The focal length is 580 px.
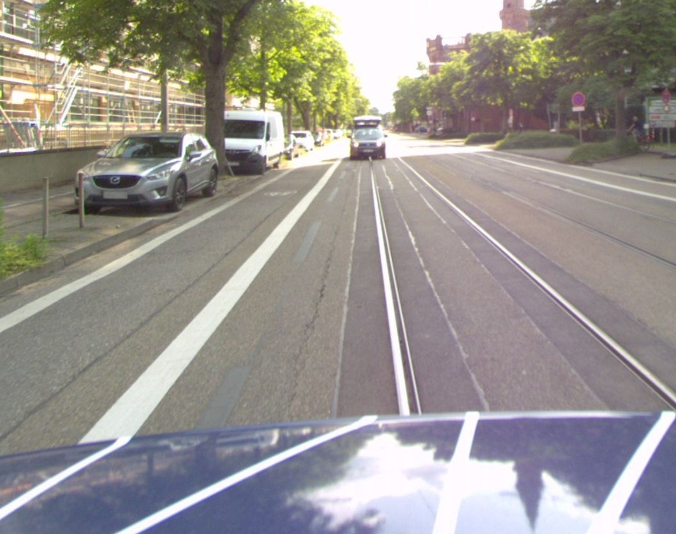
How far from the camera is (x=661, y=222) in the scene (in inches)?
334

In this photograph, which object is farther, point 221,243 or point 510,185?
point 510,185

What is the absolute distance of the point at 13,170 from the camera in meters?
16.6

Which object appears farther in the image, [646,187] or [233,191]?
[233,191]

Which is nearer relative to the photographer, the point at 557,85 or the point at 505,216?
the point at 505,216

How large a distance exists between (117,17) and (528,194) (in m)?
11.5

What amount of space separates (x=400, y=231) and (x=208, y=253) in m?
2.85

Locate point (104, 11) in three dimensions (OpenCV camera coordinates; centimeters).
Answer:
(-506, -568, 1348)

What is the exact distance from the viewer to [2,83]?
29838mm

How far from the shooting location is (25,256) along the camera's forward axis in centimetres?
806

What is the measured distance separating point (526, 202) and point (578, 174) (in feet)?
20.1

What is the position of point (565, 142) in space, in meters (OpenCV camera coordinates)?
(13.96, -7.19, 33.12)

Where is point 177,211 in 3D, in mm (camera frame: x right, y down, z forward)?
(-3090, -1197, 13018)

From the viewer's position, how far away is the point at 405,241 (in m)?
8.65

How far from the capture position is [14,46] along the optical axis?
31.8 meters

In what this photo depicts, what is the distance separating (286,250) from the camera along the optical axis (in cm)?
872

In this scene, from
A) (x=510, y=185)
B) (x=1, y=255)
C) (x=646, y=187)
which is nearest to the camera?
(x=1, y=255)

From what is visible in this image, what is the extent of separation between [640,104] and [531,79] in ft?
40.7

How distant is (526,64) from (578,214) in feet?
139

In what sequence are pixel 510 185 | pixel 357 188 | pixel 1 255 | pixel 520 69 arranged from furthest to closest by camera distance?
pixel 520 69 → pixel 357 188 → pixel 510 185 → pixel 1 255

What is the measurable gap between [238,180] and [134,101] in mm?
32530

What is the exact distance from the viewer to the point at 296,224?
10914 mm

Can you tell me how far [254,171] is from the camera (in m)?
22.0
